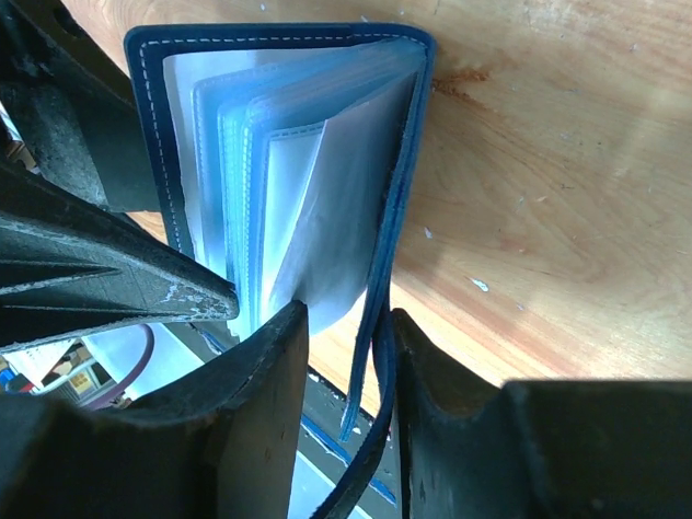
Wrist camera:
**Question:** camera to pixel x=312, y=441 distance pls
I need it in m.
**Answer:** It's 0.355 m away.

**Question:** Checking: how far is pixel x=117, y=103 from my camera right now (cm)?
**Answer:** I'd estimate 14.1 cm.

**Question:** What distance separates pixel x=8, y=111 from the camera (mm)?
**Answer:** I'd estimate 148 mm.

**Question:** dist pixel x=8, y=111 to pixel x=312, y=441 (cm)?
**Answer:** The distance is about 28.8 cm.

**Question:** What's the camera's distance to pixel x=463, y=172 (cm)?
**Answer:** Roughly 14.8 cm.

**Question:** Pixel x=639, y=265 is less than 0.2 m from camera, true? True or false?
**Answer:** true

